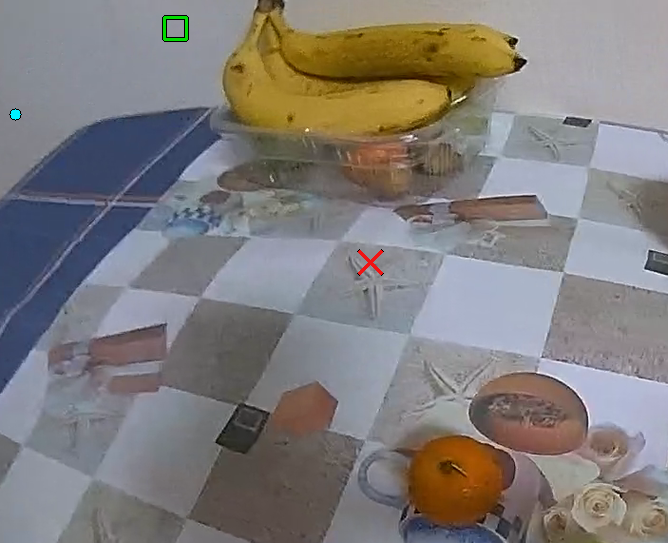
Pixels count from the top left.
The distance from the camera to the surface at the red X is 344 millimetres.
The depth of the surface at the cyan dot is 744 millimetres.
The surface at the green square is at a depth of 557 millimetres.
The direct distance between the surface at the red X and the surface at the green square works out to 380 millimetres.
